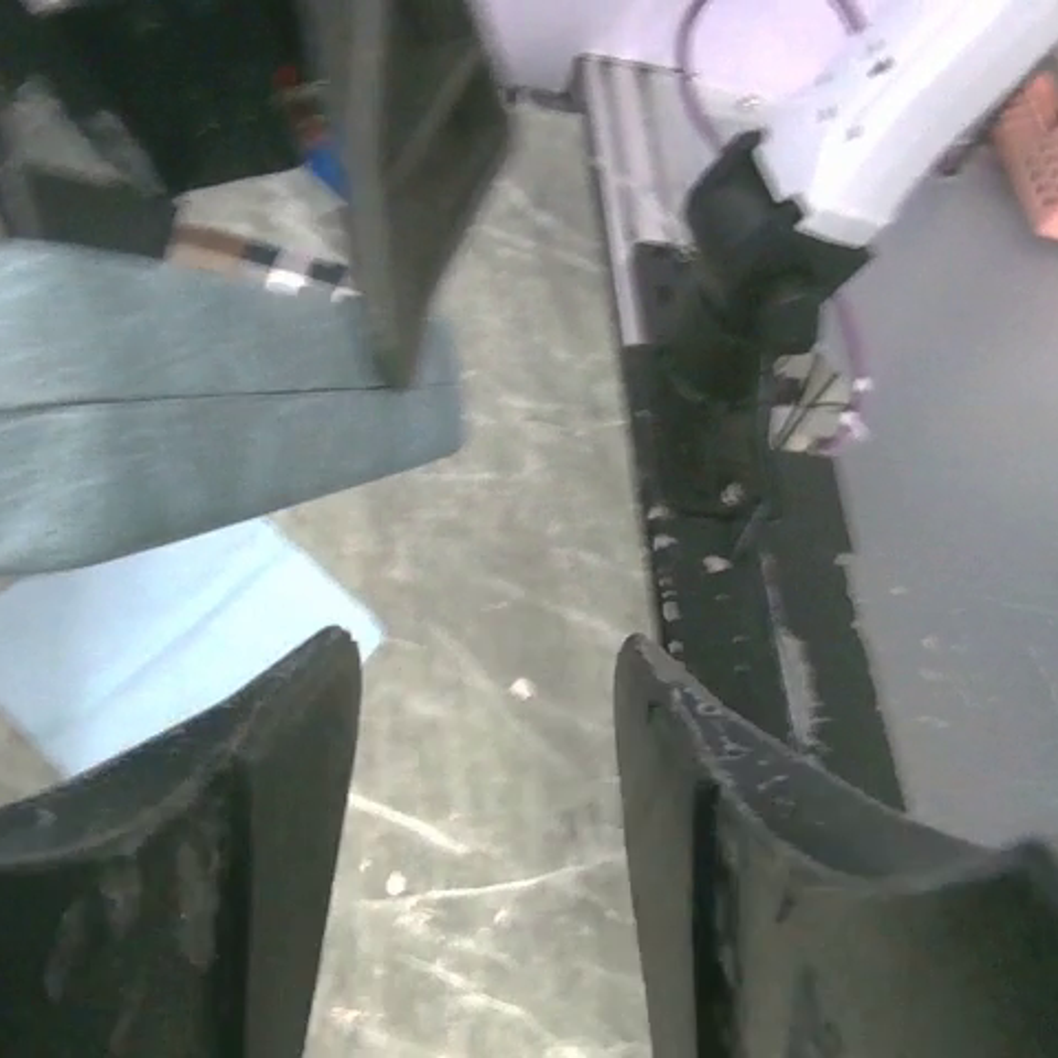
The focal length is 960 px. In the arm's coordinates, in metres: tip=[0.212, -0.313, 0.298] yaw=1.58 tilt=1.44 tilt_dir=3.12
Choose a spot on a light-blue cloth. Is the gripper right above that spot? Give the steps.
Light-blue cloth: pixel (117, 644)
Spot straight below the gripper: (335, 928)
Gap right in the picture ≈ -0.107 m
Gap up in the picture ≈ 0.110 m
Picture right, in the arm's axes = (cos(yaw), sin(yaw)) = (cos(1.58), sin(1.58)) = (-0.009, 1.000)
Picture up, in the arm's axes = (-sin(yaw), cos(yaw)) = (-1.000, -0.009)
Move = gap right × picture right + gap up × picture up = -0.107 × (-0.009, 1.000) + 0.110 × (-1.000, -0.009) = (-0.109, -0.108) m
Goal = tip + move = (0.212, -0.313) + (-0.109, -0.108) = (0.103, -0.421) m
Length of the move = √((-0.109)² + (-0.108)²) = 0.153 m
Lined up (within 0.02 m)? 0.153 ≥ 0.02, so no
